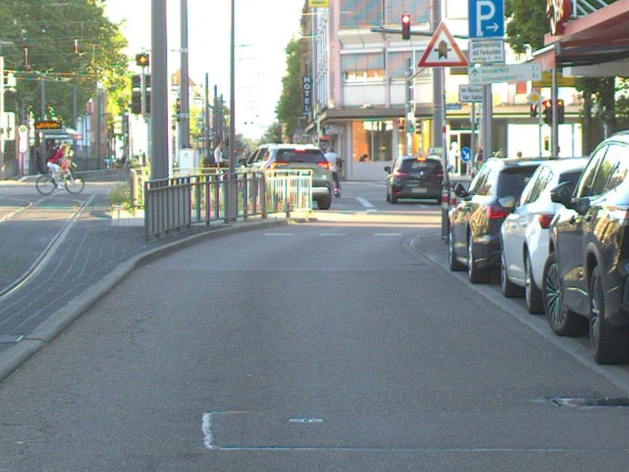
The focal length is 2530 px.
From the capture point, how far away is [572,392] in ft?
53.9

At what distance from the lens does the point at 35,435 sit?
543 inches

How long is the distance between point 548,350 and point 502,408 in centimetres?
461

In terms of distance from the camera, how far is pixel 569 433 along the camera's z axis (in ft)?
45.4

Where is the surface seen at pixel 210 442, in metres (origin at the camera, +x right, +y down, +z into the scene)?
(-0.55, 1.09, 13.46)

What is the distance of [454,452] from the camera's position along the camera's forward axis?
13062 millimetres

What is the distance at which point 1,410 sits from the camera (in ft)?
49.2

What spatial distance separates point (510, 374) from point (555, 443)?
4.23m

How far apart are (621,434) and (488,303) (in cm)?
1194

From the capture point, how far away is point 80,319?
72.7 ft

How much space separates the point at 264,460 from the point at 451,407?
2849 millimetres

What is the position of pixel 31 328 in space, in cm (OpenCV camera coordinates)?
(-236, 76, 2110)

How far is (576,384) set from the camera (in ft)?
55.4

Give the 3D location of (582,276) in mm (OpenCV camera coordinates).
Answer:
(2160, 325, 20473)

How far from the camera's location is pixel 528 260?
26.2m

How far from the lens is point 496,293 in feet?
90.5
